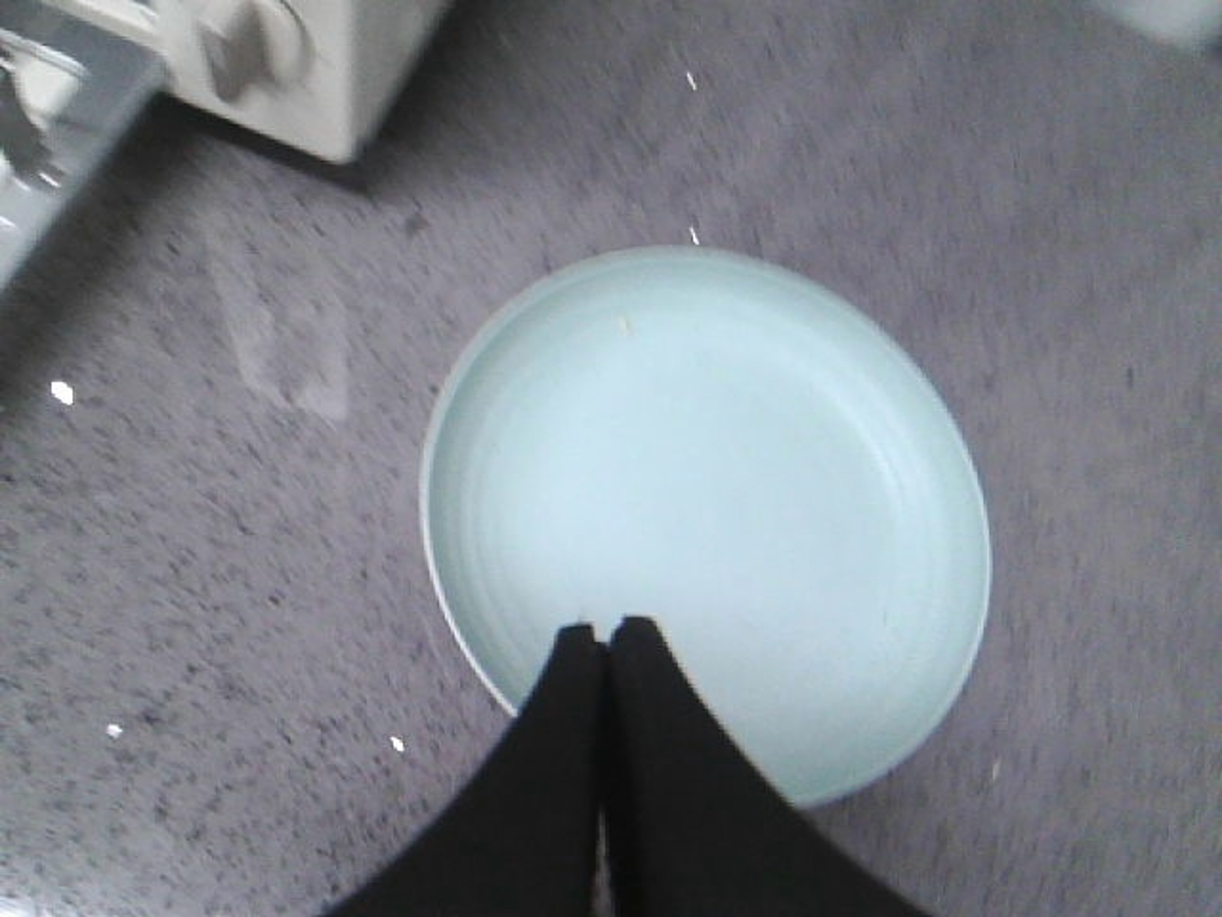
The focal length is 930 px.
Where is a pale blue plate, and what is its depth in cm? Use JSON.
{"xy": [676, 438], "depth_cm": 34.7}
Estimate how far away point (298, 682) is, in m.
0.287
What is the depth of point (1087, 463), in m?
0.395
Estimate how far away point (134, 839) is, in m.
0.261
